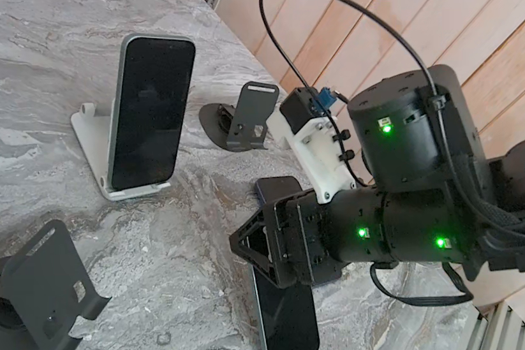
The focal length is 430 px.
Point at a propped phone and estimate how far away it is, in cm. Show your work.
Location: (156, 60)
Edges: (139, 186), (160, 36)
Size in pixels = √((160 - 139)² + (186 - 36)²) = 151 px
Actual size ≈ 14.4 cm
Distance from the camera = focal length × actual size / size in pixels = 430 × 14.4 / 151 = 41.0 cm
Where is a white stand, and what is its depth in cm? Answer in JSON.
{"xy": [92, 126], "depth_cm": 46.5}
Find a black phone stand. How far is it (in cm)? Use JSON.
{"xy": [233, 126], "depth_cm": 54.2}
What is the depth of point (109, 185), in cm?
41.7
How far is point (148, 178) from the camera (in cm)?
44.6
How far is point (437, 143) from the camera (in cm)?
26.9
